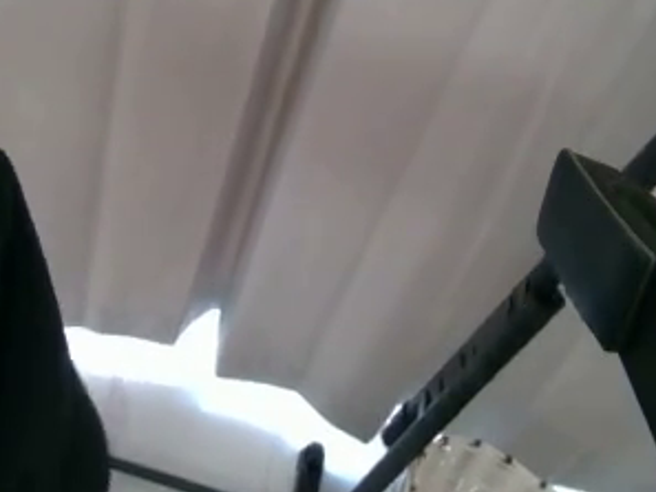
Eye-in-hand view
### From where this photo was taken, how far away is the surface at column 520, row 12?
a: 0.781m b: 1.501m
a

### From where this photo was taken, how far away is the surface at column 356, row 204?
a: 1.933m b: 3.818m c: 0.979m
c

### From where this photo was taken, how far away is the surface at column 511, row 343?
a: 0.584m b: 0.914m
a

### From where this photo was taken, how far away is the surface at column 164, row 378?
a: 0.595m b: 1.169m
b

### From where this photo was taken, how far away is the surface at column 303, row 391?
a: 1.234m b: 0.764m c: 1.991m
a

